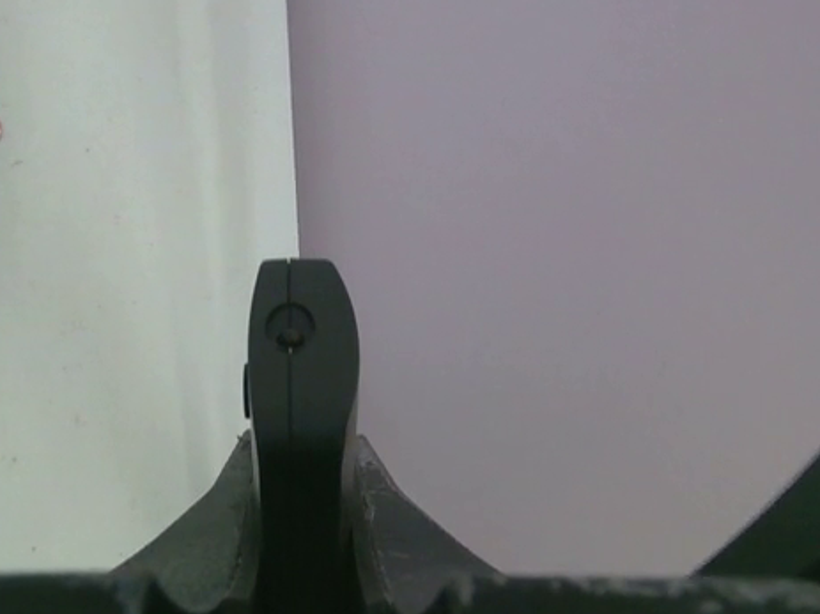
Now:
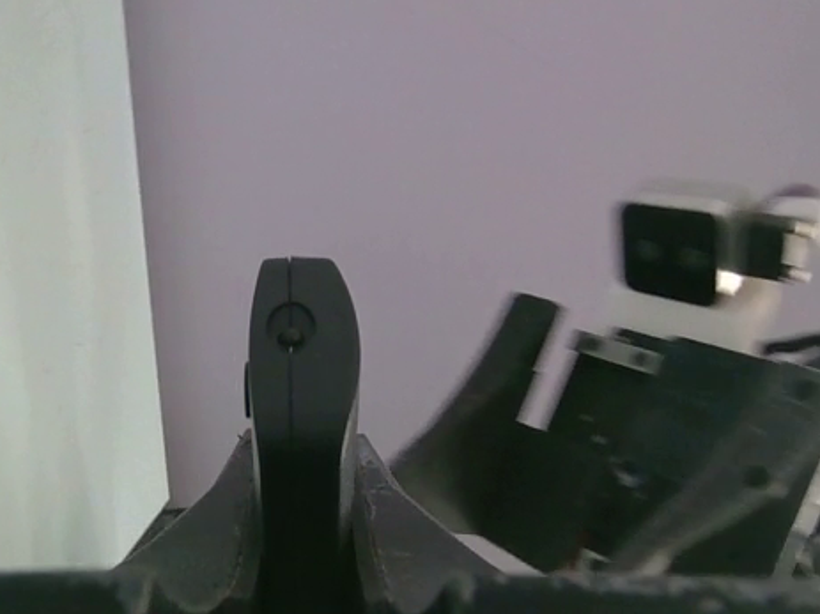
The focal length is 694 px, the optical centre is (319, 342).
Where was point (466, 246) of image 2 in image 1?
[644, 182]
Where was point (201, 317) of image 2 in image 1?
[346, 247]
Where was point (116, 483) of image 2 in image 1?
hidden
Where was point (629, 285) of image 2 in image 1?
moved
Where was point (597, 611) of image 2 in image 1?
on the gripper
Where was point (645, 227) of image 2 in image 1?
moved
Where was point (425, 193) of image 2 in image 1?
[602, 120]
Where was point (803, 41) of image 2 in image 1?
out of view
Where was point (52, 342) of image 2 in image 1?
[215, 267]
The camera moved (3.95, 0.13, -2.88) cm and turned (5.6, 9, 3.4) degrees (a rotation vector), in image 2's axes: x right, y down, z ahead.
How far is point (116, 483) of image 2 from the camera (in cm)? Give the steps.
Match in image 1: hidden, so can't triangulate
Depth by eye ≈ 54.5 cm
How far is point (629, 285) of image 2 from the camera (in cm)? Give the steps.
Match in image 1: it moved, so can't triangulate
Depth by eye ≈ 28.3 cm
